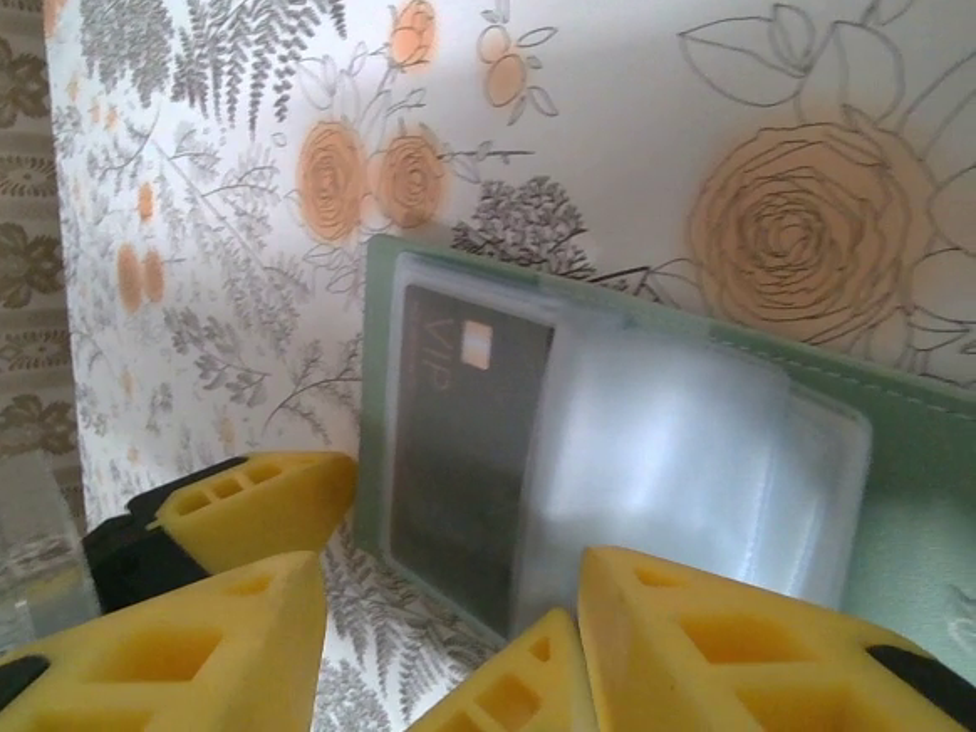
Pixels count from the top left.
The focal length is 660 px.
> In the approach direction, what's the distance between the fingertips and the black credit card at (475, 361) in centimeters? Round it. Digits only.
7
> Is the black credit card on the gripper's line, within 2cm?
yes
